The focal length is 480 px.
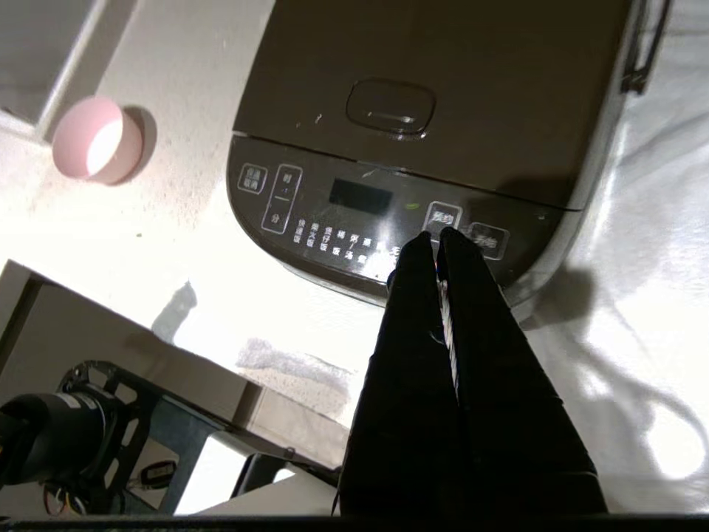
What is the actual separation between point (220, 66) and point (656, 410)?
2.080 feet

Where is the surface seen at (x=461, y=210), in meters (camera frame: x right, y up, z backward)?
(0.062, 0.033, -0.271)

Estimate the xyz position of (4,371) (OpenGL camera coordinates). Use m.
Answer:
(-0.555, -0.169, -0.822)

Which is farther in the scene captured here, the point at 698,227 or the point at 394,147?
the point at 698,227

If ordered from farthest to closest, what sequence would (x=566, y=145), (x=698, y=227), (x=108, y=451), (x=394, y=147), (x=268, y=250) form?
(x=108, y=451), (x=698, y=227), (x=268, y=250), (x=394, y=147), (x=566, y=145)

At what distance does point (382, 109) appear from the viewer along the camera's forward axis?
0.30 metres

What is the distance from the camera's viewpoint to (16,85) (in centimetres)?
66.5

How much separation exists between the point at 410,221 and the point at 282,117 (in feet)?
0.40

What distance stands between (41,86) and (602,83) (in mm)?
721

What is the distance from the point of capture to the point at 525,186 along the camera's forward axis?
10.17 inches

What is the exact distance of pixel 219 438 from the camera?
515 millimetres

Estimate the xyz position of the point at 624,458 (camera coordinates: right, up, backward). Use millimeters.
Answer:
(224, -160, -374)

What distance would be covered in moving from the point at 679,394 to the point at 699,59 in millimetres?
297

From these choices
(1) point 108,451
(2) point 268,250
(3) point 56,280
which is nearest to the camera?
(2) point 268,250

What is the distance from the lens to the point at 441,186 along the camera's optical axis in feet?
0.91

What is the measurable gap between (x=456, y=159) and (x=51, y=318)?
765 mm

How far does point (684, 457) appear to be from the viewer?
35.5cm

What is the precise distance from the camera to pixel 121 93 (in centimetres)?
71.4

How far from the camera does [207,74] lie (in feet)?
2.15

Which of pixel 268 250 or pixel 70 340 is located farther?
pixel 70 340

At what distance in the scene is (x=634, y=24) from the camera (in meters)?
0.27

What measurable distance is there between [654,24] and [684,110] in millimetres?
140

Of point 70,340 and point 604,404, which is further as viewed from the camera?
point 70,340
